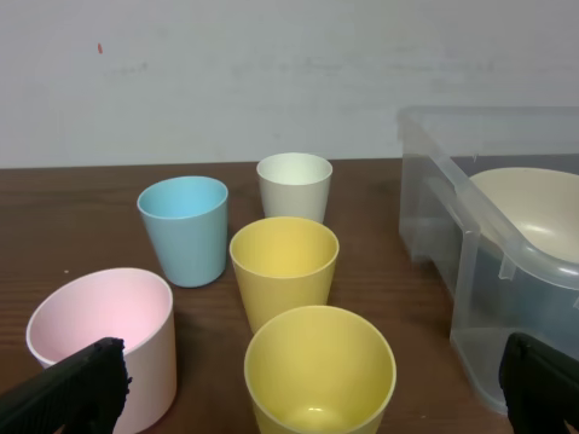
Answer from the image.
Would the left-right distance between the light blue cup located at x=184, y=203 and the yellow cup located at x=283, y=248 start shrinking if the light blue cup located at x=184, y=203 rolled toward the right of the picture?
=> yes
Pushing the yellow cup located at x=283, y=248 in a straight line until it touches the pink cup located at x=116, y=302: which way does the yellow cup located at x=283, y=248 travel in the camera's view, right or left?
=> left
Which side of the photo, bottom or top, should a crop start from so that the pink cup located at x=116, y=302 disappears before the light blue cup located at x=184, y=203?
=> bottom
